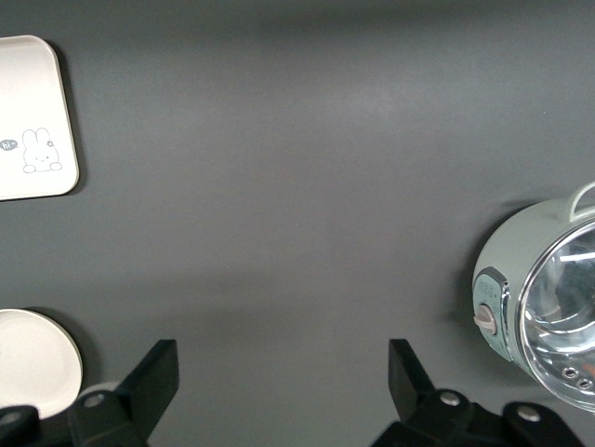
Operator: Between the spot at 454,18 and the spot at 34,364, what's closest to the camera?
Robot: The spot at 454,18.
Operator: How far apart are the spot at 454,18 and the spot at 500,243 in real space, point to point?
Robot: Approximately 31.0 centimetres.
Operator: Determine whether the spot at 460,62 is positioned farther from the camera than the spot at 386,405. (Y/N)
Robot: N.
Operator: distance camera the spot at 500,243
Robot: Approximately 47.7 centimetres.
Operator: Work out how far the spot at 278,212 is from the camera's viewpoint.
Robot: Approximately 53.6 centimetres.
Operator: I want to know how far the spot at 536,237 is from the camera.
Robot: Approximately 42.4 centimetres.
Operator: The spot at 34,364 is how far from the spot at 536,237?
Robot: Approximately 76.6 centimetres.
